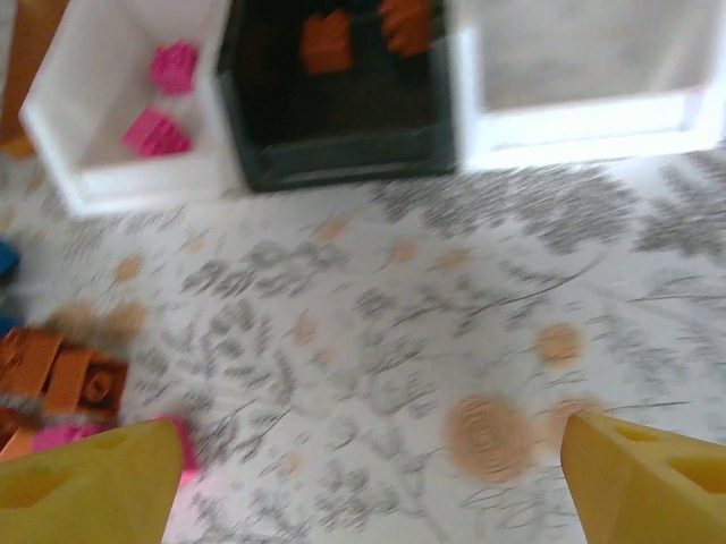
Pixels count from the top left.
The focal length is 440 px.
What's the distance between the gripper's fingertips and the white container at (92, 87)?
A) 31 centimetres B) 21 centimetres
A) 31 centimetres
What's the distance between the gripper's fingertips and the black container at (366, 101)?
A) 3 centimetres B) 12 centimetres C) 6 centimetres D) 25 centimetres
D) 25 centimetres
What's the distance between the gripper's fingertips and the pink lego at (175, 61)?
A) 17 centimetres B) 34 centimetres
B) 34 centimetres
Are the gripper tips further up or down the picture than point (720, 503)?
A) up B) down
A) up
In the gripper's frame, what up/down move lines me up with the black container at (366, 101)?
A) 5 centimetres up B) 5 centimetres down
A) 5 centimetres up
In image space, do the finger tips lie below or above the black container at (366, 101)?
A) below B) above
A) below
